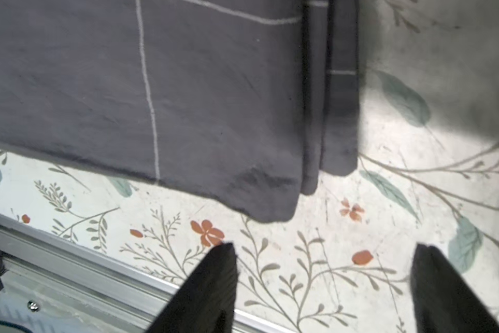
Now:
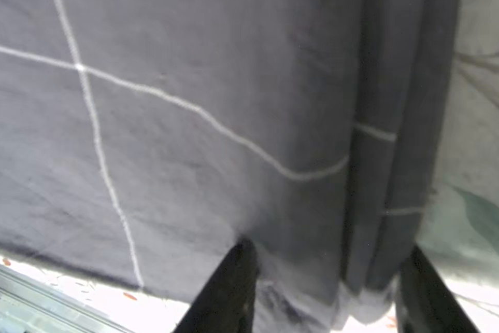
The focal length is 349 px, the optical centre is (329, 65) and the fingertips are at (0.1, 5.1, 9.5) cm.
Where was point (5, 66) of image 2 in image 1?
out of view
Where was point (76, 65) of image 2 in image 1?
out of view
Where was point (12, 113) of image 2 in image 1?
[82, 33]
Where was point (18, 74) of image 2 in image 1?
[92, 0]
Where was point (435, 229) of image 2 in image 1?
[366, 108]
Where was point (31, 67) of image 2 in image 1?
out of view
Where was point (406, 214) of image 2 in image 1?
[343, 74]
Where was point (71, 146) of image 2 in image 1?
[121, 53]
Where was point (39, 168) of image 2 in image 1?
[92, 81]
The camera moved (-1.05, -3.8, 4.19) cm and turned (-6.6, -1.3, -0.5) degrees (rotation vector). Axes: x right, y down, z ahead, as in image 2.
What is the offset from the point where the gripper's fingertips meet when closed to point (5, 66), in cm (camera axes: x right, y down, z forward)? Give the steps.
Same point in image 1: out of view, so can't triangulate
Depth by eye: about 8.5 cm
Right of the camera = (x - centre x) * depth / focal length = (5 - 329) * 8.5 / 349 = -7.9 cm
Down from the camera = (y - centre y) * depth / focal length = (66 - 65) * 8.5 / 349 = 0.0 cm
From the fingertips = (right, down, depth) - fingertips = (-7.9, 0.0, 8.5) - (0.1, 5.1, 9.5) = (-8.0, -5.1, -1.0) cm
Would closing now pinch that exact spot? no
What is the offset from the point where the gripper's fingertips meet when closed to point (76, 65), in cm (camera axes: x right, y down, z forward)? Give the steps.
Same point in image 1: out of view, so can't triangulate
Depth by eye: about 7.8 cm
Right of the camera = (x - centre x) * depth / focal length = (76 - 329) * 7.8 / 349 = -5.7 cm
Down from the camera = (y - centre y) * depth / focal length = (65 - 65) * 7.8 / 349 = 0.0 cm
From the fingertips = (right, down, depth) - fingertips = (-5.7, 0.0, 7.8) - (0.1, 5.1, 9.5) = (-5.8, -5.1, -1.7) cm
Would closing now pinch that exact spot? no
